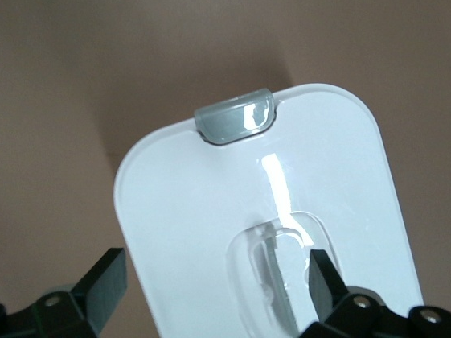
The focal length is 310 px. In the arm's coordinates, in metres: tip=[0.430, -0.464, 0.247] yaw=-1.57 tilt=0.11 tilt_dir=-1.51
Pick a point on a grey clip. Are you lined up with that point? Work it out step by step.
Grey clip: at (224, 122)
Going straight down, the gripper lands at: (212, 214)
Error right in the picture ≈ 0.012 m
Error up in the picture ≈ 0.075 m
Picture right, in the arm's axes = (cos(yaw), sin(yaw)) = (cos(-1.57), sin(-1.57)) = (0.001, -1.000)
Picture up, in the arm's axes = (-sin(yaw), cos(yaw)) = (1.000, 0.001)
Move = error right × picture right + error up × picture up = 0.012 × (0.001, -1.000) + 0.075 × (1.000, 0.001) = (0.075, -0.012) m
Goal = tip + move = (0.430, -0.464) + (0.075, -0.012) = (0.505, -0.476) m
Distance to move = √(0.075² + (-0.012)²) = 0.076 m
Lined up (within 0.02 m)? 0.076 ≥ 0.02, so no
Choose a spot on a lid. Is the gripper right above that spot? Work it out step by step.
Lid: at (223, 221)
Going straight down, the gripper lands at: (212, 214)
Error right in the picture ≈ 0.009 m
Error up in the picture ≈ -0.007 m
Picture right, in the arm's axes = (cos(yaw), sin(yaw)) = (cos(-1.57), sin(-1.57)) = (0.001, -1.000)
Picture up, in the arm's axes = (-sin(yaw), cos(yaw)) = (1.000, 0.001)
Move = error right × picture right + error up × picture up = 0.009 × (0.001, -1.000) + (-0.007) × (1.000, 0.001) = (-0.007, -0.009) m
Goal = tip + move = (0.430, -0.464) + (-0.007, -0.009) = (0.423, -0.473) m
Distance to move = √((-0.007)² + (-0.009)²) = 0.011 m
Lined up (within 0.02 m)? 0.011 < 0.02, so yes
